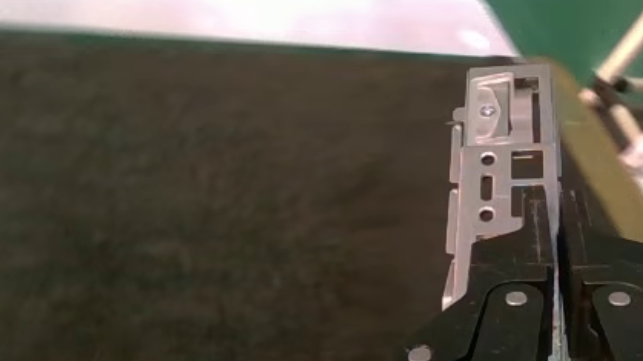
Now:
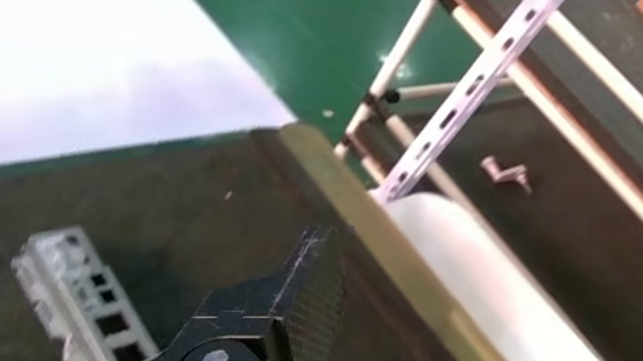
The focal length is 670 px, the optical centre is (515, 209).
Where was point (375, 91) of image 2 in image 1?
[603, 76]
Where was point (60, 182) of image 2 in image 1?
[266, 69]
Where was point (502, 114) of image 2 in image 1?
out of view
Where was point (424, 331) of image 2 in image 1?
out of view
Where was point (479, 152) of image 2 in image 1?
out of view
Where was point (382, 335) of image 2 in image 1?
hidden
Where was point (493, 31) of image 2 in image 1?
out of view
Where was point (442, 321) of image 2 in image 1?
out of view
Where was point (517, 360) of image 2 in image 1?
out of view
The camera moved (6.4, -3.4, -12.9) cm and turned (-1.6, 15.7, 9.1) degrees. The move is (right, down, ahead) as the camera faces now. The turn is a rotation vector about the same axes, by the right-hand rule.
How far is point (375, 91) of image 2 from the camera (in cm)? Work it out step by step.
Same point in image 1: (603, 76)
Lens distortion: small
With the camera's turn undone = (603, 76) rotated by (1.6, -15.7, -9.1) degrees = (395, 58)
Disparity in y = 58 − 91 = -33 px
Pixels from centre = 58 − 209 = -151 px
Depth = (focal length × move down − pixels from centre × move ahead) / disparity = (670 × (-3.4) − (-151) × (-12.9)) / (-33) = (-2278 − 1947.9) / (-33) = -4225.9 / (-33) = 128.1 cm
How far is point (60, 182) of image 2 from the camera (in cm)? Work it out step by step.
Same point in image 1: (266, 69)
Lens distortion: small
With the camera's turn undone = (266, 69) rotated by (1.6, -15.7, -9.1) degrees = (-1, 89)
Disparity in y = 89 − 182 = -93 px
Pixels from centre = 89 − 209 = -120 px
Depth = (focal length × move down − pixels from centre × move ahead) / disparity = (670 × (-3.4) − (-120) × (-12.9)) / (-93) = (-2278 − 1548) / (-93) = -3826 / (-93) = 41.1 cm
